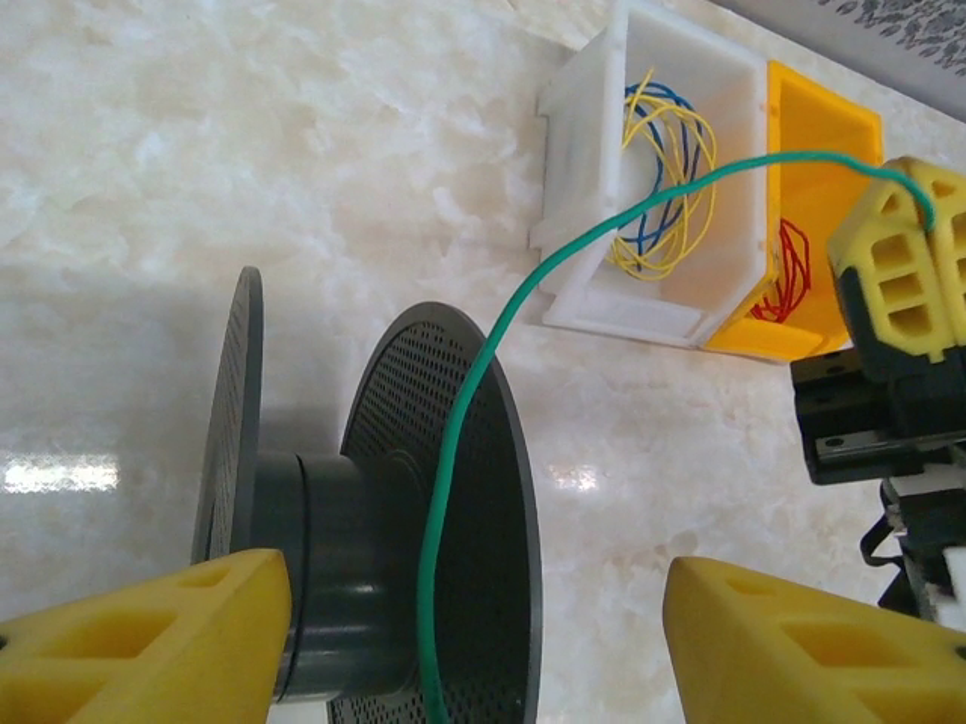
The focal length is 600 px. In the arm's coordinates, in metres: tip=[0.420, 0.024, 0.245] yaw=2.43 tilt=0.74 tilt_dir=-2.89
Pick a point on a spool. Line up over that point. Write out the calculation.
Spool: at (378, 558)
Where the gripper would land: (328, 518)
Offset right in the picture ≈ 0.015 m
Offset up in the picture ≈ -0.012 m
Picture right, in the arm's axes = (cos(yaw), sin(yaw)) = (cos(2.43), sin(2.43)) = (-0.757, 0.653)
Picture up, in the arm's axes = (-sin(yaw), cos(yaw)) = (-0.653, -0.757)
Move = offset right × picture right + offset up × picture up = 0.015 × (-0.757, 0.653) + (-0.012) × (-0.653, -0.757) = (-0.004, 0.019) m
Goal = tip + move = (0.420, 0.024) + (-0.004, 0.019) = (0.416, 0.043) m
Length of the move = √((-0.004)² + 0.019²) = 0.019 m
Already lined up (within 0.02 m)? 0.019 < 0.02, so yes
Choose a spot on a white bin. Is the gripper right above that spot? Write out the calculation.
White bin: at (601, 151)
Where the gripper would land: (328, 518)
Offset right in the picture ≈ 0.148 m
Offset up in the picture ≈ 0.176 m
Picture right, in the arm's axes = (cos(yaw), sin(yaw)) = (cos(2.43), sin(2.43)) = (-0.757, 0.653)
Picture up, in the arm's axes = (-sin(yaw), cos(yaw)) = (-0.653, -0.757)
Move = offset right × picture right + offset up × picture up = 0.148 × (-0.757, 0.653) + 0.176 × (-0.653, -0.757) = (-0.227, -0.037) m
Goal = tip + move = (0.420, 0.024) + (-0.227, -0.037) = (0.193, -0.013) m
Length of the move = √((-0.227)² + (-0.037)²) = 0.230 m
Lined up (within 0.02 m)? 0.230 ≥ 0.02, so no
